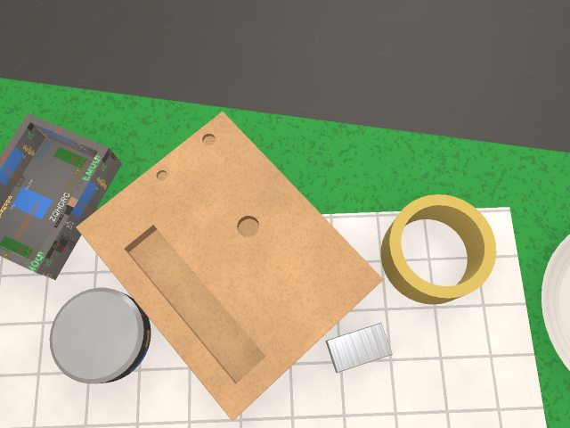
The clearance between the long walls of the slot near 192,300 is 3.2 cm.
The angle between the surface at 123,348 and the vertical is 90°.
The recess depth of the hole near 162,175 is 0.5 cm.
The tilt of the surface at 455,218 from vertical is 0°.
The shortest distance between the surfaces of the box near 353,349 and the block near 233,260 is 0.5 cm.
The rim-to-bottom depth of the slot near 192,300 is 1.5 cm.
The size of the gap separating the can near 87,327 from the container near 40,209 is 3.7 cm.
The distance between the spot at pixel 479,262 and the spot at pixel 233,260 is 22.5 cm.
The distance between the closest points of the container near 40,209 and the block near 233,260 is 2.6 cm.
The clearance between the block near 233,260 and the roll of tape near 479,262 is 2.1 cm.
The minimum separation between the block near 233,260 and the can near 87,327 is 0.7 cm.
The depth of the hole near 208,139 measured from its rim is 0.6 cm.
